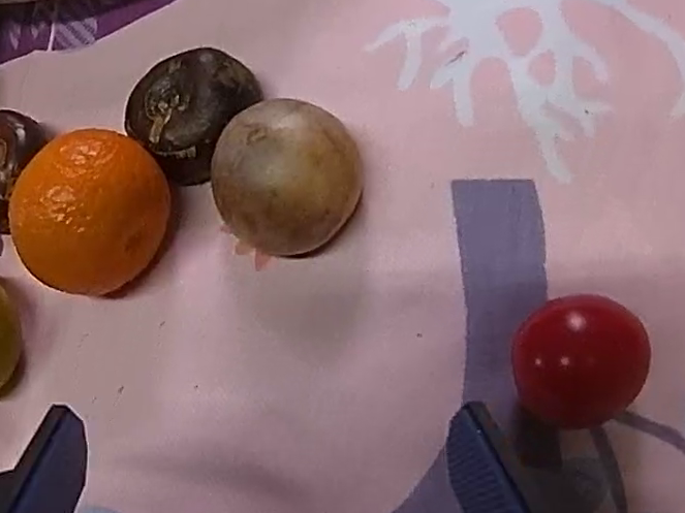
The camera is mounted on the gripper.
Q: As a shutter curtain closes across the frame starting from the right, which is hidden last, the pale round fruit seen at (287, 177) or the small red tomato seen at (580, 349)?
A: the pale round fruit
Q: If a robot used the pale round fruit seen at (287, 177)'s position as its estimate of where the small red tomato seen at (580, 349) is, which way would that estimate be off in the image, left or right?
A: left
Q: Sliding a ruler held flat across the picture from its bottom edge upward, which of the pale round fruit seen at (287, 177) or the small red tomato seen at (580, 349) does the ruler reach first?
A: the small red tomato
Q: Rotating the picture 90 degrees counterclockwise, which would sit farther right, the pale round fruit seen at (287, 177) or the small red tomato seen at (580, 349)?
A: the small red tomato
